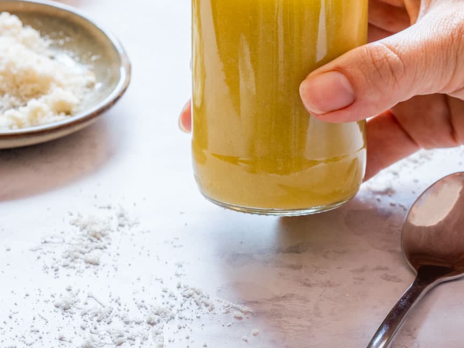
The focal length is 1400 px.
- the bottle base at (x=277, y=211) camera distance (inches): 17.3
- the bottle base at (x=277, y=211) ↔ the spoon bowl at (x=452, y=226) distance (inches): 2.4
